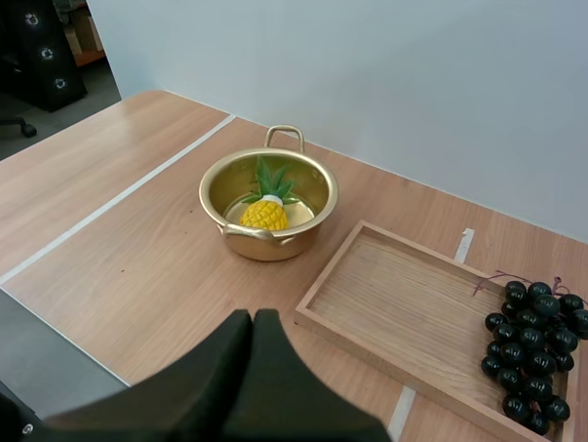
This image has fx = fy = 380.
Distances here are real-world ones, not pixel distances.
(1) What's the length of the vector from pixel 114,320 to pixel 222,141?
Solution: approx. 35.1 centimeters
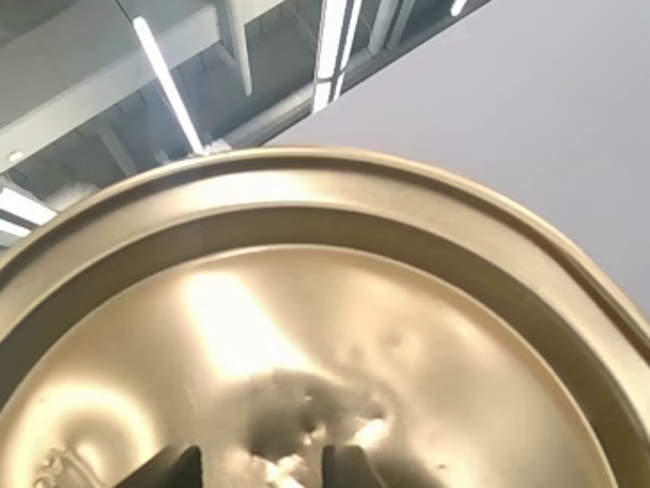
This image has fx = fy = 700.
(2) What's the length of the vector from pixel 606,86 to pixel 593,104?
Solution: approx. 1.5 centimeters
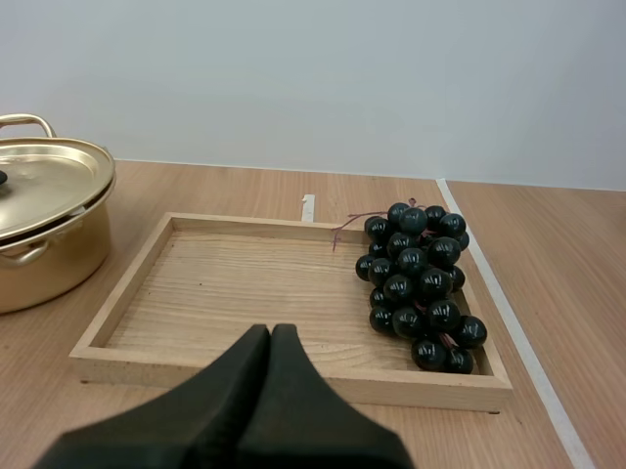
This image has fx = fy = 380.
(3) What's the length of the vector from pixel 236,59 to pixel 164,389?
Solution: approx. 33.6 centimeters
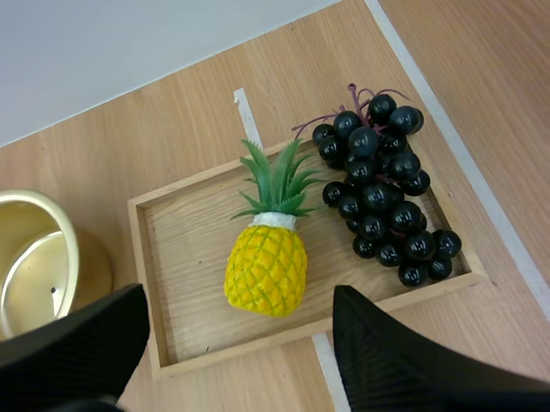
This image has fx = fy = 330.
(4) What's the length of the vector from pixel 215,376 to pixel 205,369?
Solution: approx. 1.0 centimeters
